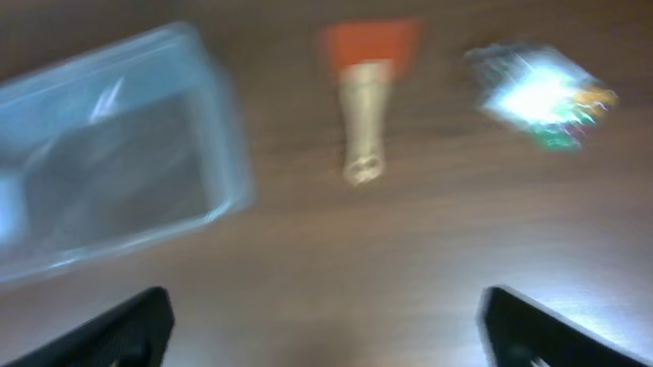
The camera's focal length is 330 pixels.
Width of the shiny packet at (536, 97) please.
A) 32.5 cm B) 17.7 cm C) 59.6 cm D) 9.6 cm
D) 9.6 cm
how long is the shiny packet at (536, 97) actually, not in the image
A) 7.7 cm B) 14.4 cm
B) 14.4 cm
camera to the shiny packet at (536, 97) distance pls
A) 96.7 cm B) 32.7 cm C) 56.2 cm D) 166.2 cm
B) 32.7 cm
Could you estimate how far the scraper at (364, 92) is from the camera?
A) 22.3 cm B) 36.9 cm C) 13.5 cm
B) 36.9 cm
